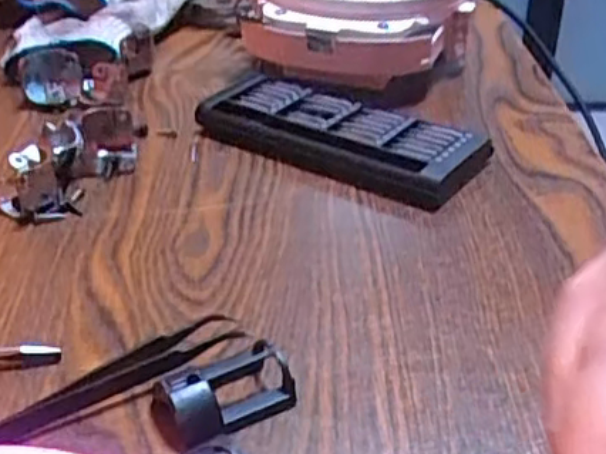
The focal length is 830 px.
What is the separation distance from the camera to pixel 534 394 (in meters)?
0.300

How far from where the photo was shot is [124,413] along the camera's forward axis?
0.294 meters

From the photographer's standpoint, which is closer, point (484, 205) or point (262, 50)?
point (484, 205)

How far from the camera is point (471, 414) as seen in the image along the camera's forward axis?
0.292 metres

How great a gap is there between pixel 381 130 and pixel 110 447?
24.7 centimetres

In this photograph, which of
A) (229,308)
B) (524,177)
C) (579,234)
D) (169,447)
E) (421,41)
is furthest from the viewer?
(421,41)

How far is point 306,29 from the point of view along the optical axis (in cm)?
51.2

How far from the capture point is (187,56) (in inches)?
23.22

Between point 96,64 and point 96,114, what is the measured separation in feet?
0.300

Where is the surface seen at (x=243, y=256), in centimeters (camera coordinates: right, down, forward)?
(-2.7, 1.4, 38.1)

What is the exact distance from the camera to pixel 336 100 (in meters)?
0.494

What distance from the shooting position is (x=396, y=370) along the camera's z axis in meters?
0.312

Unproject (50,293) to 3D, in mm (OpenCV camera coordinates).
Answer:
(-107, 28, 350)

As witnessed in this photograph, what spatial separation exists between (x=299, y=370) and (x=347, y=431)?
0.121 feet

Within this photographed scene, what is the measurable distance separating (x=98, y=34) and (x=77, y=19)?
0.197 ft

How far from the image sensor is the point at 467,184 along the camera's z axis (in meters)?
0.430

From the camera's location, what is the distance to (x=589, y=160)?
45.3cm

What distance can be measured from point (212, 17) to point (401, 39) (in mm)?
186

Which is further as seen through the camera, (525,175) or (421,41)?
(421,41)

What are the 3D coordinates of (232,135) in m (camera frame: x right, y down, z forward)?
(-0.040, -0.052, 0.474)

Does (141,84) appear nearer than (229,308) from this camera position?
No

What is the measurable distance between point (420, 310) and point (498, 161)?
140 mm

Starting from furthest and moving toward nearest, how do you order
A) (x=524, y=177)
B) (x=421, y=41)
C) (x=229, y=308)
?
(x=421, y=41)
(x=524, y=177)
(x=229, y=308)
